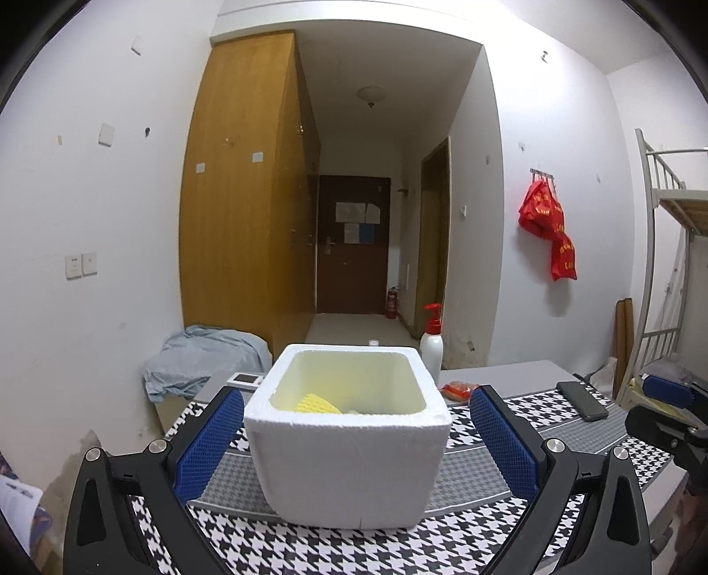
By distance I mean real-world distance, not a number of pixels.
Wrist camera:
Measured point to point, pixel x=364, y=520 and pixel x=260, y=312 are 1.36 meters apart.
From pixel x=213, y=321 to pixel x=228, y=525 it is 1.43 meters.
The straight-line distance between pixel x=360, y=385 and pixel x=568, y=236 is 1.76 meters.
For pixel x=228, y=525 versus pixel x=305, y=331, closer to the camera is pixel x=228, y=525.
